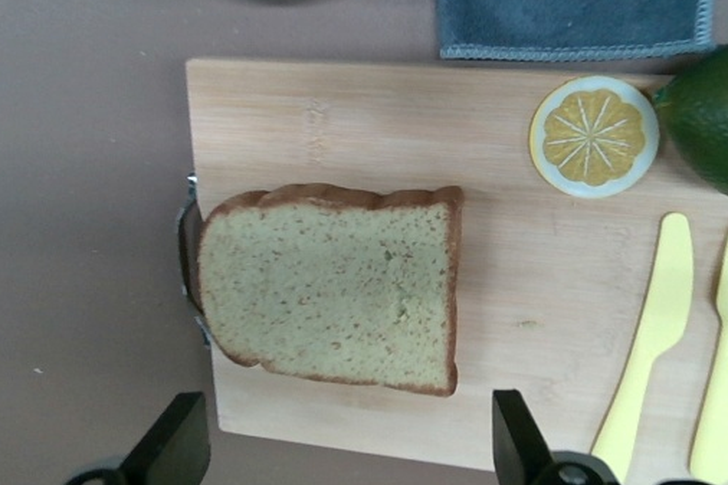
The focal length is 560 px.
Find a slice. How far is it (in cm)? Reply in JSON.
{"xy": [328, 282], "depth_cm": 29.6}
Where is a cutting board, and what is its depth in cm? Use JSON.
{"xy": [554, 264], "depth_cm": 28.8}
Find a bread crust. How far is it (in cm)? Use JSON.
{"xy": [328, 196], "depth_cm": 28.4}
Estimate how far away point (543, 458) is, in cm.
11.6
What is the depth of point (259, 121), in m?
0.290
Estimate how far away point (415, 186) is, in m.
0.288
